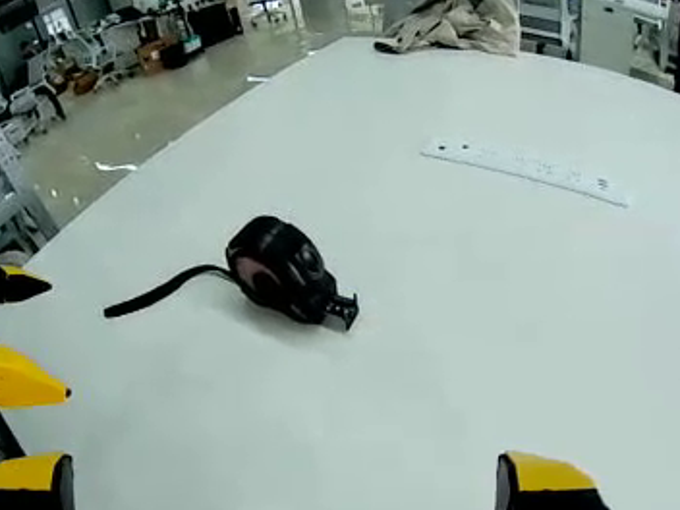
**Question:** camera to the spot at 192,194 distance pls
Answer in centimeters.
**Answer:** It's roughly 55.1 cm from the lens.

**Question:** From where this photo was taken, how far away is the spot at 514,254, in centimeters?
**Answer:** Maybe 39.4 cm.

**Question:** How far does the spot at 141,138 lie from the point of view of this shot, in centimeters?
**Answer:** Approximately 272.3 cm.

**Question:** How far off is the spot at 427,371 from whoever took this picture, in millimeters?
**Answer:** Depth: 312 mm.

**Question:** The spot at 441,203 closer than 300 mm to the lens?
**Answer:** No

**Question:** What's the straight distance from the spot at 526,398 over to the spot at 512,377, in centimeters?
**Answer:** Roughly 2.2 cm.

